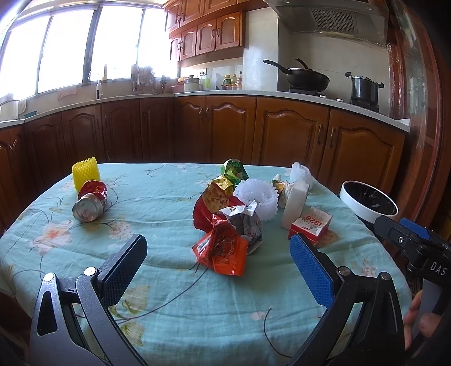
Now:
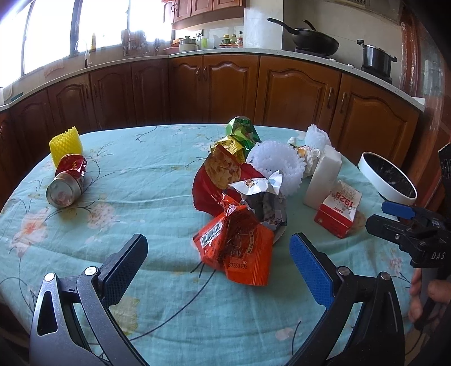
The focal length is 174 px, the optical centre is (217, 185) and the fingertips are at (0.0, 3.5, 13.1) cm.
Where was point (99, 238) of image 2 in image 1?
[120, 245]
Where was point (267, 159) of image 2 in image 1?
[249, 192]
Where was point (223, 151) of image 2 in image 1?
[216, 187]
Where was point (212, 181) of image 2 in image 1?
[207, 208]
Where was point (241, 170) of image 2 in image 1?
[229, 201]
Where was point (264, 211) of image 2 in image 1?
[244, 229]
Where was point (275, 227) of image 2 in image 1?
[250, 239]
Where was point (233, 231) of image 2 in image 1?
[219, 238]
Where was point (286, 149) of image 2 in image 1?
[264, 185]
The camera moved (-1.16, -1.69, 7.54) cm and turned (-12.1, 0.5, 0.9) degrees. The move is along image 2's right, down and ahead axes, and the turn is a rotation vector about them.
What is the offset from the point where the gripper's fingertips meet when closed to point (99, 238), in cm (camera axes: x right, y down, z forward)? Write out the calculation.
Match in image 1: (120, 245)
Lens distortion: significant, but it mostly cancels in the depth
Without the rotation = (120, 245) rotated by (12.1, -0.5, -0.9) degrees = (123, 208)
Parallax in y = 208 - 238 = -30 px
Pixels from centre = 208 - 185 = 23 px
Depth = (focal length * move down - pixels from centre * move ahead) / parallax = (174 * (-1.69) - 23 * 7.54) / (-30) = (-294.06 - 173.42) / (-30) = -467.48 / (-30) = 15.6 cm
Right of the camera: about -13.1 cm
Down from the camera: about 5.9 cm
Offset = (right, down, depth) - fingertips = (-13.1, 5.9, 15.6) - (0.0, 3.5, 13.1) = (-13.1, 2.4, 2.5) cm
Is that point where the fingertips would close? no
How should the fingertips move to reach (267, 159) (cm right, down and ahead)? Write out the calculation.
Match in image 1: (249, 192)
Lens distortion: too large to triangulate
Depth: about 20.3 cm
Right of the camera: about 6.1 cm
Down from the camera: about -3.2 cm
Offset = (right, down, depth) - fingertips = (6.1, -3.2, 20.3) - (0.0, 3.5, 13.1) = (6.1, -6.7, 7.2) cm
Is that point where the fingertips would close? no
